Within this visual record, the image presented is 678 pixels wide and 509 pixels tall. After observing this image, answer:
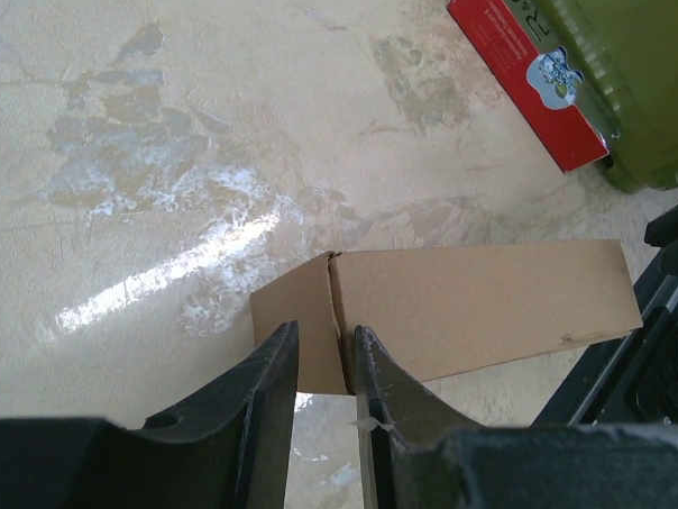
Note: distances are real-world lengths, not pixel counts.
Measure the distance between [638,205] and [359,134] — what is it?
34.3 centimetres

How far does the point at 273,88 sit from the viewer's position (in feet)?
0.892

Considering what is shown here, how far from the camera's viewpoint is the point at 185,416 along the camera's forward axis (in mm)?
75

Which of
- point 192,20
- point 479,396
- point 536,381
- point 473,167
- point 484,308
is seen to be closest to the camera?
point 484,308

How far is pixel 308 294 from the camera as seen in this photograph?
0.168 metres

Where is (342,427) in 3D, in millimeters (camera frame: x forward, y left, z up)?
(237, -2, -95)

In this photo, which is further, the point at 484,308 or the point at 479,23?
the point at 479,23

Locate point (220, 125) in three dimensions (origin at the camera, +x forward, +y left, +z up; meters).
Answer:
(0.249, 0.067, 0.073)

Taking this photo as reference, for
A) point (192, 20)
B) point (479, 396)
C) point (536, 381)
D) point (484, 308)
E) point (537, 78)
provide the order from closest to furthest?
1. point (484, 308)
2. point (192, 20)
3. point (479, 396)
4. point (536, 381)
5. point (537, 78)

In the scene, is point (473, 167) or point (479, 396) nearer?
point (479, 396)

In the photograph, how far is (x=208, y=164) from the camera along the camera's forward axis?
0.785 ft

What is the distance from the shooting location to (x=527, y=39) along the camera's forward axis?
0.352m

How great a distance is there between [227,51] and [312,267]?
0.170 metres

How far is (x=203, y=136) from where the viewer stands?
24.2 centimetres

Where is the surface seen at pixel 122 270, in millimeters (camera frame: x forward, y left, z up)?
(207, 101, -7)

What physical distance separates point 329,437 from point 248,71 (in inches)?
8.55

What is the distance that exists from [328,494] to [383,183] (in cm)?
18.9

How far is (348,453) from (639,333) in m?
0.321

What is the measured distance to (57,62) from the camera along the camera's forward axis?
0.709 feet

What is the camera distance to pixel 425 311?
0.166 m

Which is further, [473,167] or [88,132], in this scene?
[473,167]

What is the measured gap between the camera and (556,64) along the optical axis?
0.362m

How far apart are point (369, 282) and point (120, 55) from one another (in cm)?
18.5
